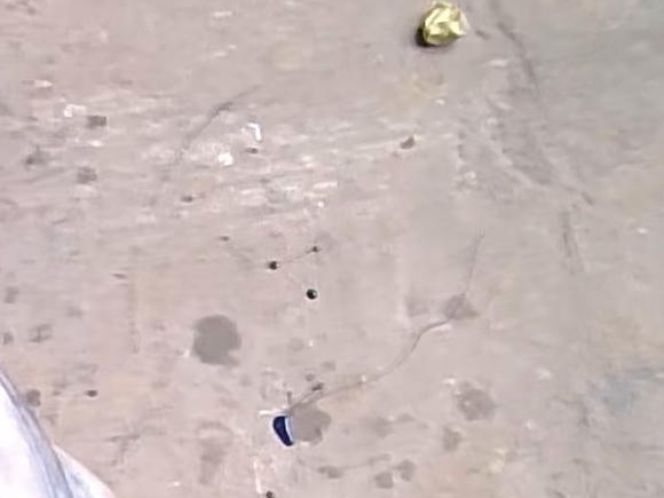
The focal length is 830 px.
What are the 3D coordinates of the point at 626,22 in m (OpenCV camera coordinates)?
(0.264, -0.204, 0.747)

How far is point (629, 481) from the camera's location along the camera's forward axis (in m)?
0.596

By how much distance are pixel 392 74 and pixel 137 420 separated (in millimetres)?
364

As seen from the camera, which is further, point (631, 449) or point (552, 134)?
point (552, 134)

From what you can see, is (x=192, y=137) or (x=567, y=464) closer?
(x=567, y=464)

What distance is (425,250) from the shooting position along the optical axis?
661 millimetres

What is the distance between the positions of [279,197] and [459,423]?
0.229 m

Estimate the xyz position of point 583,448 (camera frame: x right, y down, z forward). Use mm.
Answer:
(181, 144, 607)

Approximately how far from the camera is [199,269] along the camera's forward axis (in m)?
0.651

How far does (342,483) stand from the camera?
592 millimetres

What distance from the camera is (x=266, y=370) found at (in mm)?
622

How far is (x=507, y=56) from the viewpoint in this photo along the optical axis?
2.413ft

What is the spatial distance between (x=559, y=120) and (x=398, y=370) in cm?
26.2

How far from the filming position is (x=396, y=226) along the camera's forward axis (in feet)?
2.198

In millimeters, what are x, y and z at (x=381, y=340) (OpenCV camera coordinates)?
(38, 70, 633)

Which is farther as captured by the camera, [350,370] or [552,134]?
[552,134]

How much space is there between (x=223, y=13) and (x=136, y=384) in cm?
35.3

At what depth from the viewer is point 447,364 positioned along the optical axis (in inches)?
24.70

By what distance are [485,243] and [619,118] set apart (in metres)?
0.169

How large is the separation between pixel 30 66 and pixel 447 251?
403 mm

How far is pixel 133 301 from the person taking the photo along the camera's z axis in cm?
63.8
